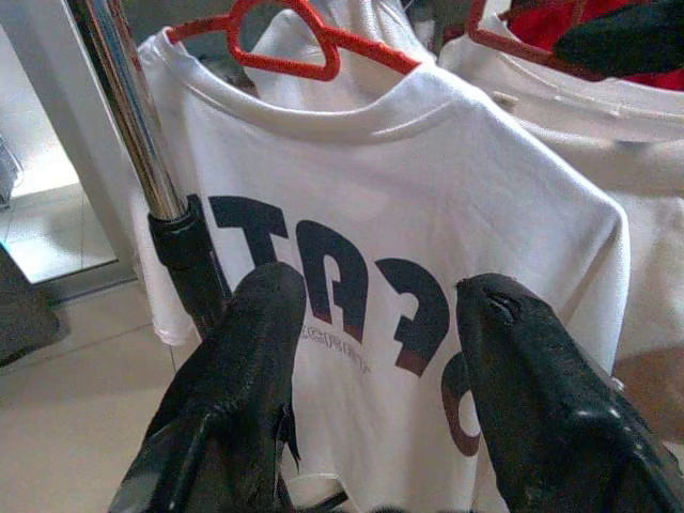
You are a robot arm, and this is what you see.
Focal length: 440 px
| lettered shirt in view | yep |
